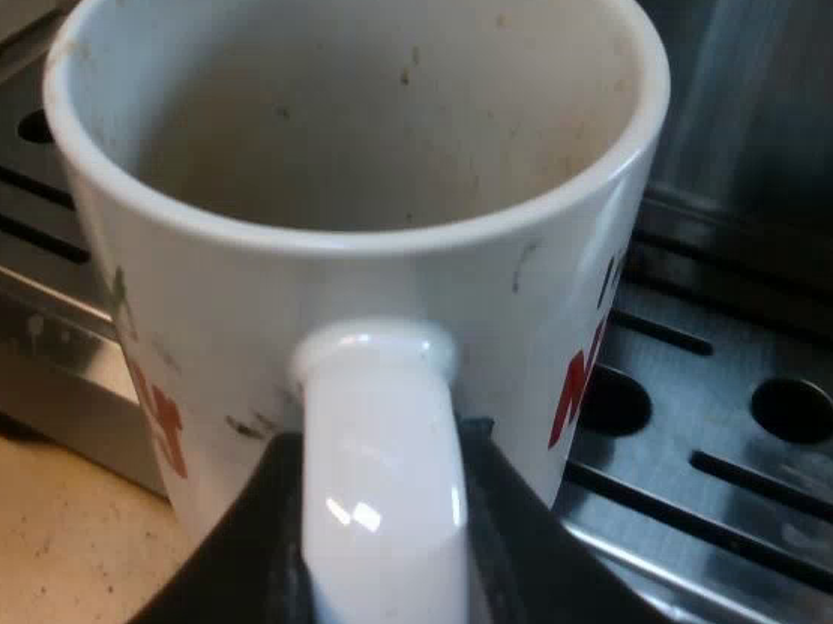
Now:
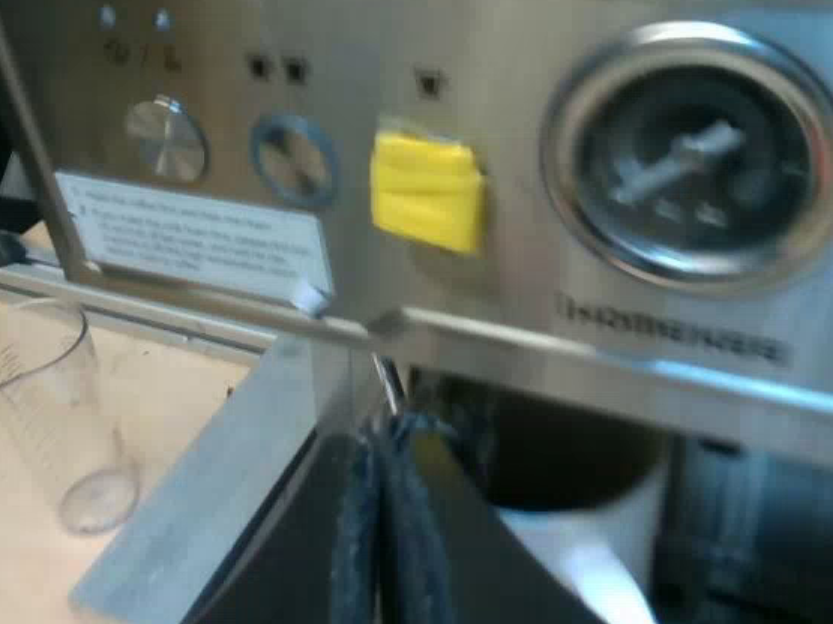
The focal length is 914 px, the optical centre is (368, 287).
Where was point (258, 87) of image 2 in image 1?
out of view
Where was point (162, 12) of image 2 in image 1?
out of view
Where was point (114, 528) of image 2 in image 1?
out of view
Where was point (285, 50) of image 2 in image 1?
out of view
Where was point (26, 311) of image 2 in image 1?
out of view
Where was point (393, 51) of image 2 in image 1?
out of view
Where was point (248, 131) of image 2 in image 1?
out of view
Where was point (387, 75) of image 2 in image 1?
out of view
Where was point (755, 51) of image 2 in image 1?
out of view
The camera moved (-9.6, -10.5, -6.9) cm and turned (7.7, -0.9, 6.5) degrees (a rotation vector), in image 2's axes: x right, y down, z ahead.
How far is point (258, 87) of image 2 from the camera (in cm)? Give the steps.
Same point in image 1: out of view, so can't triangulate
Depth ≈ 17.9 cm
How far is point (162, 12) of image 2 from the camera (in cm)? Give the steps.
Same point in image 1: out of view, so can't triangulate
Depth ≈ 17.8 cm
